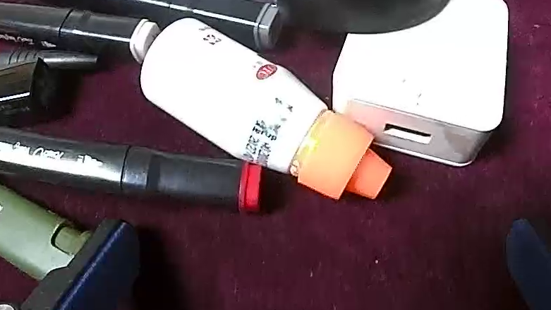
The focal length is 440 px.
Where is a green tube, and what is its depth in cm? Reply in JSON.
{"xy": [20, 231], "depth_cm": 9.8}
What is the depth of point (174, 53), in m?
0.111
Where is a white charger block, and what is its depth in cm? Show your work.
Location: (423, 87)
Edge pixels: (344, 45), (504, 88)
Span in the image = sqrt((504 - 344)^2 + (88 - 45)^2) = 166 px
Real span ≈ 4.4 cm
Depth = focal length * real span / span in the image = 440 * 4.4 / 166 = 11.7 cm
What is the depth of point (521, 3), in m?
0.153
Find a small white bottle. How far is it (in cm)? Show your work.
Location: (216, 85)
Edge pixels: (241, 158), (291, 74)
Span in the image = sqrt((291 - 241)^2 + (158 - 74)^2) = 98 px
Real span ≈ 2.5 cm
Depth = focal length * real span / span in the image = 440 * 2.5 / 98 = 11.2 cm
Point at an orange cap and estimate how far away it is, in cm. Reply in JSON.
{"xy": [334, 148], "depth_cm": 10.4}
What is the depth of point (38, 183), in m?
0.118
